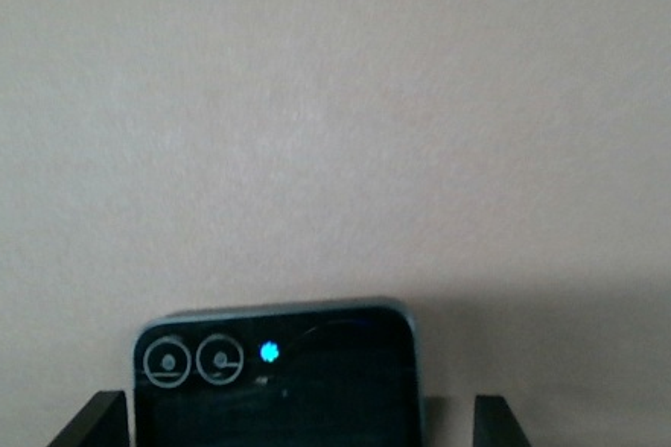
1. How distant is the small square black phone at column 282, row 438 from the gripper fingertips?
about 0.025 m
